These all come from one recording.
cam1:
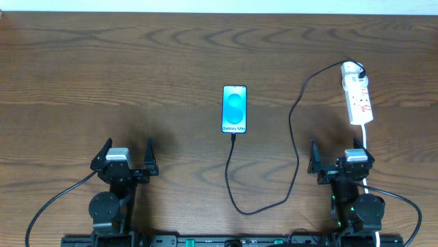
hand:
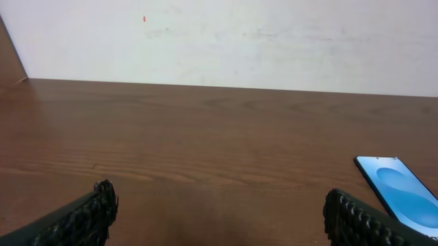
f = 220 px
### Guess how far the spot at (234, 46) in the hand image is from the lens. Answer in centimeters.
About 56.4 cm

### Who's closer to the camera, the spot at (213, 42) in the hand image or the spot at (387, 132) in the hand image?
The spot at (387, 132) in the hand image

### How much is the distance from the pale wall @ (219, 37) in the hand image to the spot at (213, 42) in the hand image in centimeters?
About 1.8 cm

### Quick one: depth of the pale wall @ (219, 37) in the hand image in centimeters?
About 55.3 cm

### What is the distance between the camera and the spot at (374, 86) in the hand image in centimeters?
About 60.3 cm

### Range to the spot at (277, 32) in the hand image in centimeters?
About 54.2 cm

